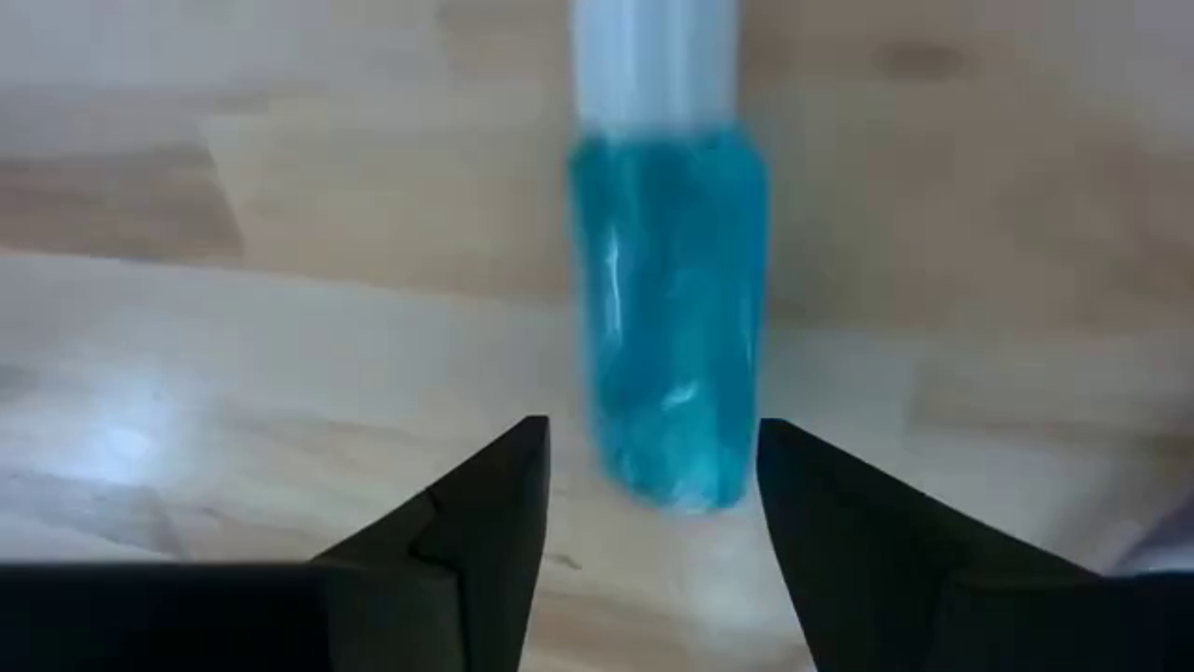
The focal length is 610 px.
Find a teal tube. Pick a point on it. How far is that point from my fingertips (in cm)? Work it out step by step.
Where the fingertips would meet: at (655, 442), depth ≈ 10.9 cm
Teal tube: at (666, 307), depth ≈ 9.8 cm
Forward = object depth − fingertip depth = 9.8 − 10.9 = -1.1 cm
Right of the fingertips ≈ 0.1 cm
Down from the fingertips ≈ -2.4 cm
Total distance = √(forward² + right² + down²) = √((-1.1)² + 0.1² + (-2.4)²) = 2.6 cm
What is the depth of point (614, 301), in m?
0.100
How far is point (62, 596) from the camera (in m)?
0.035
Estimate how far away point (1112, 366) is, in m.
0.101
